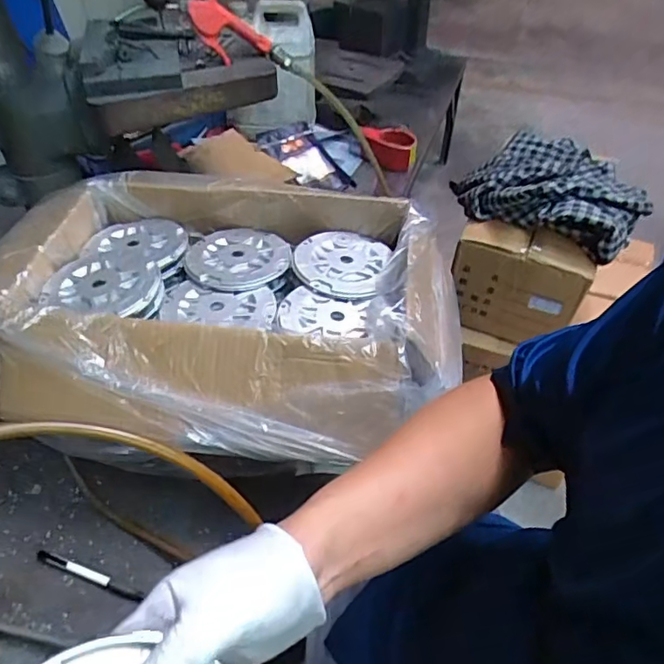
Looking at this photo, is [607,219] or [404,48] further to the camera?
[404,48]

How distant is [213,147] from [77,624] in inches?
31.26

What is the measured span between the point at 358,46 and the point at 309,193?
0.888 metres

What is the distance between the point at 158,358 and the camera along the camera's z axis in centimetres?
56.2

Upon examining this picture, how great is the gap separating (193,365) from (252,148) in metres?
0.638

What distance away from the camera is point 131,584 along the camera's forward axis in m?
0.594

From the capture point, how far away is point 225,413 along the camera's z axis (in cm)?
55.1

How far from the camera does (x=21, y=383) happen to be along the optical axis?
566 mm

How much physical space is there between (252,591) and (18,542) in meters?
0.482

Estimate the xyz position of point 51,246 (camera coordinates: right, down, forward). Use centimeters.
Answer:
(-35.3, -10.7, 68.7)

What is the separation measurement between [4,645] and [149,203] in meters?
0.537

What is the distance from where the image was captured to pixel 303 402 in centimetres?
54.9

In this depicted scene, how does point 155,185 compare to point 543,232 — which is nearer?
point 155,185

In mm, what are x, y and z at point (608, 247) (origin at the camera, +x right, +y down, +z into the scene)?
(467, -142, 927)

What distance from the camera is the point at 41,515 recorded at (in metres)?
0.654

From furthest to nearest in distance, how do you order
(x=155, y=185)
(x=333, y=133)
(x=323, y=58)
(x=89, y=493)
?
(x=323, y=58)
(x=333, y=133)
(x=155, y=185)
(x=89, y=493)

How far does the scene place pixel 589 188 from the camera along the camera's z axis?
96.8cm

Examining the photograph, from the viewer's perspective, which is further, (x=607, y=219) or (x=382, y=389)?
(x=607, y=219)

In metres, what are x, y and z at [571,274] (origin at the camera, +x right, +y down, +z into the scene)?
(0.422, -0.101, 0.966)

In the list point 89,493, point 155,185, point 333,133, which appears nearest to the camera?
point 89,493

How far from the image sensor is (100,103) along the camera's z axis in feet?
2.370

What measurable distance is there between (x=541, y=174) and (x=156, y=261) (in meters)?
0.714

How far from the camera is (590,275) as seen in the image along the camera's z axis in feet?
3.120
